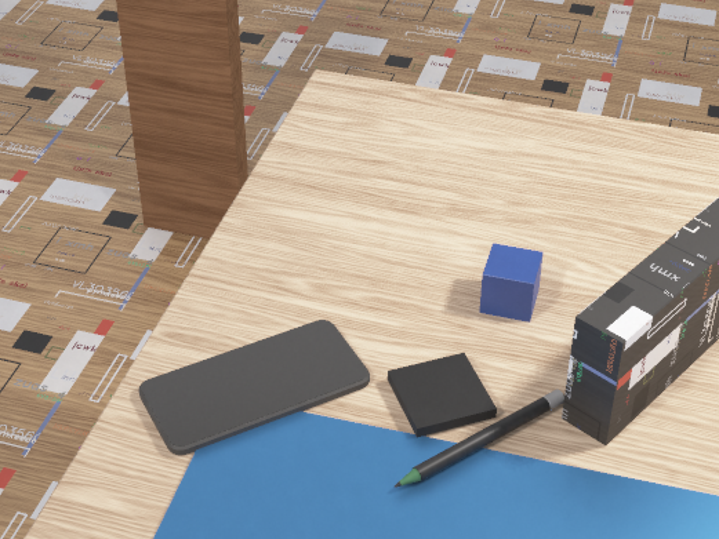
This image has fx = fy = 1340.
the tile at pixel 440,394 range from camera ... 916 millimetres
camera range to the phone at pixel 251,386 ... 925 millimetres
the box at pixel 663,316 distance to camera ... 866 millimetres
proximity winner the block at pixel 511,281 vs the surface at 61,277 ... the block at pixel 511,281
